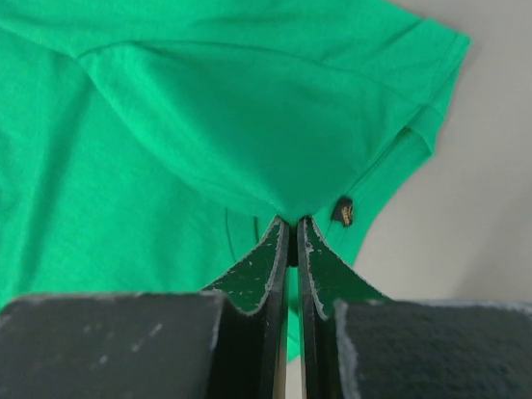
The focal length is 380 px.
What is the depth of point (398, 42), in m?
0.231
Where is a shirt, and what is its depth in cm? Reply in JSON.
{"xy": [189, 110], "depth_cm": 22.9}
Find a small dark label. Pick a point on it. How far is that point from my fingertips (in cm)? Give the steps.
Where the fingertips would meet: at (295, 222), depth ≈ 14.9 cm
Small dark label: at (342, 211), depth ≈ 24.9 cm
Forward = object depth - fingertip depth = 24.9 - 14.9 = 10.0 cm
Right of the fingertips ≈ 2.9 cm
Down from the fingertips ≈ 0.7 cm
Distance = √(forward² + right² + down²) = √(10.0² + 2.9² + 0.7²) = 10.4 cm
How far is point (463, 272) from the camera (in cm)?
26.2
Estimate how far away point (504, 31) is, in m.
0.234
